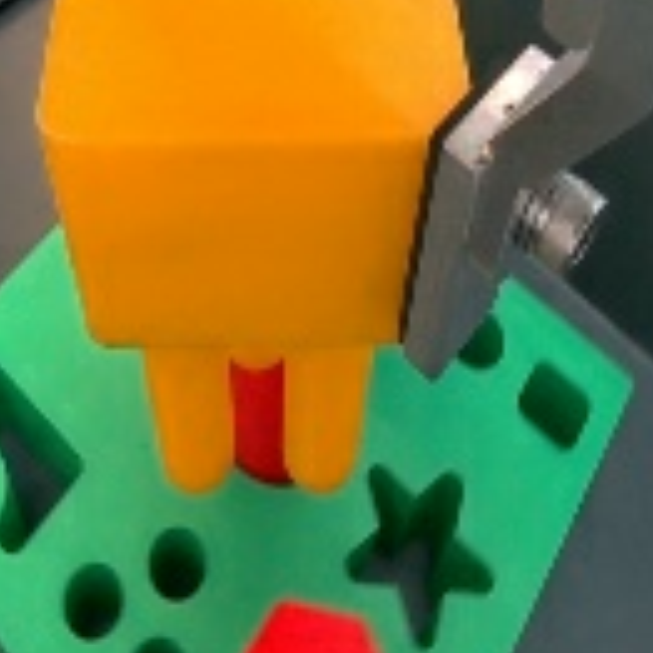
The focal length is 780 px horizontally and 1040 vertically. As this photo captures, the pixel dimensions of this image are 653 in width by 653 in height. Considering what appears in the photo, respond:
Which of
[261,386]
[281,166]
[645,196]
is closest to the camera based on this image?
[281,166]

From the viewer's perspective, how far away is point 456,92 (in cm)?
11.8

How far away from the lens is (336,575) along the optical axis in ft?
0.96

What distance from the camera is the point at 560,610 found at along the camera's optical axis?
355 mm

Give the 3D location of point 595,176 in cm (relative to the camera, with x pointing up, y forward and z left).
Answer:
(5.7, 40.5, -13.5)

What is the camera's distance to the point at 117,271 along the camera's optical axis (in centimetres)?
13.1

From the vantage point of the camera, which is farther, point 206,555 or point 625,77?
point 206,555

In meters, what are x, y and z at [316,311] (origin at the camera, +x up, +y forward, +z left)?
(0.002, 0.139, 0.002)

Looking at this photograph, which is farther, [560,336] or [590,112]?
[560,336]

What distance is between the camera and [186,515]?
0.29 meters

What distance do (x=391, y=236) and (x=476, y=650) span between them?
0.642 feet

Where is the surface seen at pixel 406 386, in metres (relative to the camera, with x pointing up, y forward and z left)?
(-0.019, 0.332, -0.033)

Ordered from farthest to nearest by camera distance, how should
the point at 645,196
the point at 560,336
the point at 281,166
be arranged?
the point at 645,196, the point at 560,336, the point at 281,166

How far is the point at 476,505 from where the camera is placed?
31.5 centimetres

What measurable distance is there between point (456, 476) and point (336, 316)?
19.2 centimetres

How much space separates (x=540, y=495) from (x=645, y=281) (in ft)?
0.44

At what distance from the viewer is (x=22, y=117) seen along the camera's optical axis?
1.405 ft

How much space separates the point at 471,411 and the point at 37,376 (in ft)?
0.59

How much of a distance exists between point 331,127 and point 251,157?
1.2cm

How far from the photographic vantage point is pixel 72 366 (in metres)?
0.31

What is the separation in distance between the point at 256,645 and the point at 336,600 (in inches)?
2.64

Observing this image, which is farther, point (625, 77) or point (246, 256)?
point (246, 256)

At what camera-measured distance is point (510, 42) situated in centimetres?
41.1
